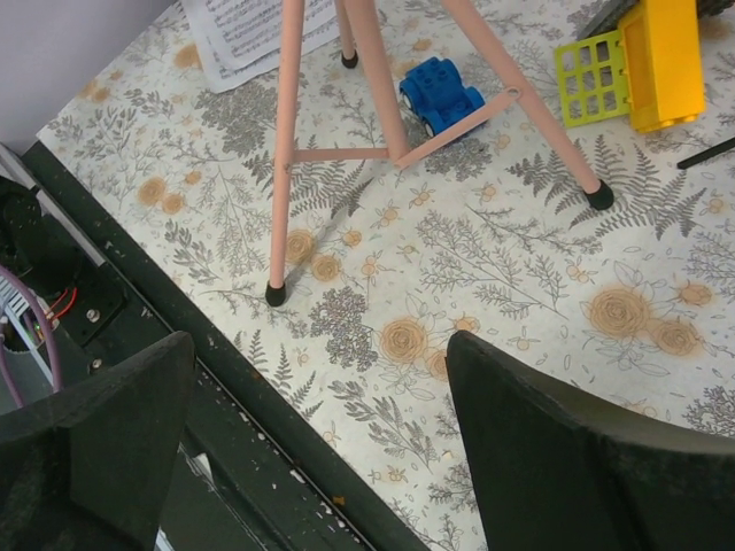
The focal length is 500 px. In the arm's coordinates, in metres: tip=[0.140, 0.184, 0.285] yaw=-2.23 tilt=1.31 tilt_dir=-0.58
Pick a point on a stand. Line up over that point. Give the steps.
Stand: at (360, 31)
Where the gripper would land: (433, 443)
Gap right in the picture ~ -0.004 m
Gap up in the picture ~ 0.252 m
Picture right, in the arm's axes = (cos(yaw), sin(yaw)) = (cos(-2.23), sin(-2.23)) = (-0.612, -0.790)
Picture up, in the arm's axes = (-sin(yaw), cos(yaw)) = (0.790, -0.612)
Move = gap right * picture right + gap up * picture up = -0.004 * (-0.612, -0.790) + 0.252 * (0.790, -0.612) = (0.202, -0.151) m
New position = tip + move = (0.140, 0.184) + (0.202, -0.151) = (0.342, 0.033) m
Distance to move = sqrt(0.202**2 + (-0.151)**2) = 0.252 m
Already lined up (within 0.02 m)? 0.252 >= 0.02, so no
